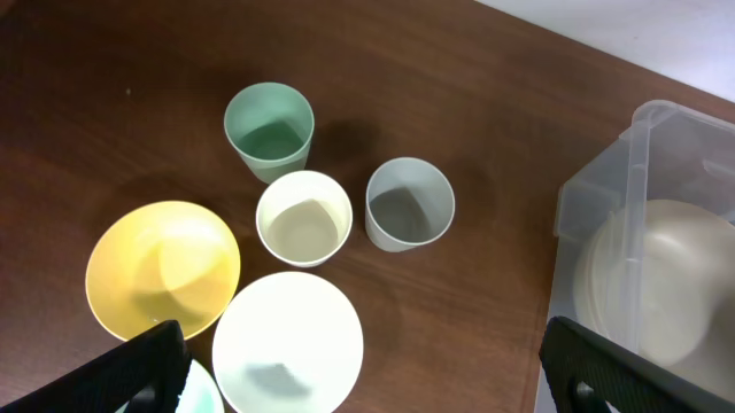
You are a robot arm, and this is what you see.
The sideways correction needed to align the end effector with the white bowl seen at (287, 348) is 2.9 in to the left.
Aligning the TCP with the container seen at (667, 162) requires a shift to the right.
Projected onto the approach axis, the distance from the fingertips to the container comes to 10.7 in.
From the hand camera's perspective, the white bowl seen at (287, 348) is offset from the gripper centerline by 7.6 in down.
